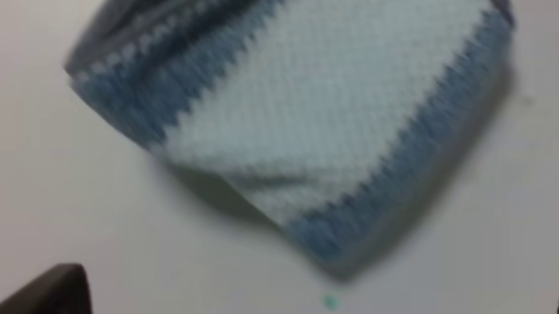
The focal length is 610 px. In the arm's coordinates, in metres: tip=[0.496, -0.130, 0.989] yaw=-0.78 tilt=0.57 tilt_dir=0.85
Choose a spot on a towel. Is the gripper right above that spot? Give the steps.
Towel: at (297, 74)
Where the gripper would land: (314, 268)
Offset right in the image ≈ -0.008 m
Offset up in the image ≈ 0.096 m
Image right, in the arm's axes = (cos(yaw), sin(yaw)) = (cos(-0.78), sin(-0.78)) = (0.711, -0.703)
Image up, in the arm's axes = (-sin(yaw), cos(yaw)) = (0.703, 0.711)
Move = offset right × image right + offset up × image up = -0.008 × (0.711, -0.703) + 0.096 × (0.703, 0.711) = (0.062, 0.074) m
Target = tip + move = (0.496, -0.130) + (0.062, 0.074) = (0.558, -0.056) m
Length of the move = √(0.062² + 0.074²) = 0.097 m
Lined up (within 0.02 m)? 0.097 ≥ 0.02, so no
